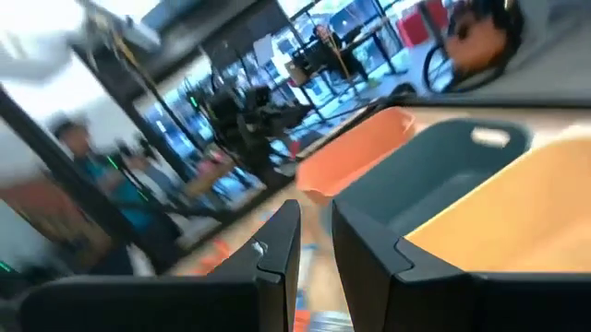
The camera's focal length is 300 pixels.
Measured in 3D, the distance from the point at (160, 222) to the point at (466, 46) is 291.3 centimeters.
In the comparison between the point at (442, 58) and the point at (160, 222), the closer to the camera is the point at (160, 222).
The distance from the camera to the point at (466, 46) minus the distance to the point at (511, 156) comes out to 234.0 centimeters.
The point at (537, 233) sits 23.9 centimeters from the camera.
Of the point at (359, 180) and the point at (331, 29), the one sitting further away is the point at (331, 29).
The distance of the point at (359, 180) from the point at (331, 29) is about 402.3 centimeters.
